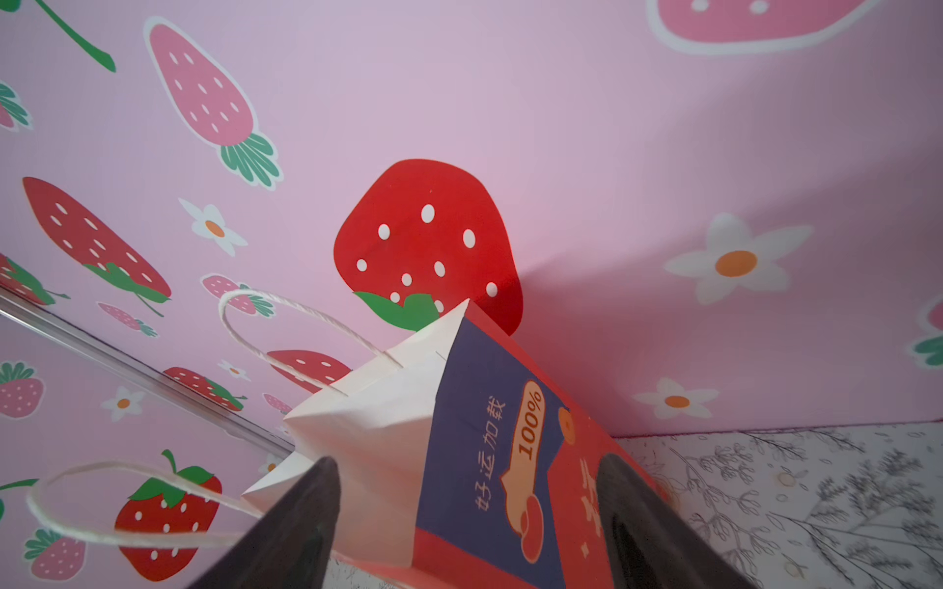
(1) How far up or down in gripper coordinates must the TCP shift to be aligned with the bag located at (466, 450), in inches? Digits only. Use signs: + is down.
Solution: 1.2
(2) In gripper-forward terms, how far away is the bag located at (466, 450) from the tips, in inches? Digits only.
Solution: 1.3
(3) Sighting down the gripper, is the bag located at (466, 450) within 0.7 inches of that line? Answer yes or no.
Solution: No.
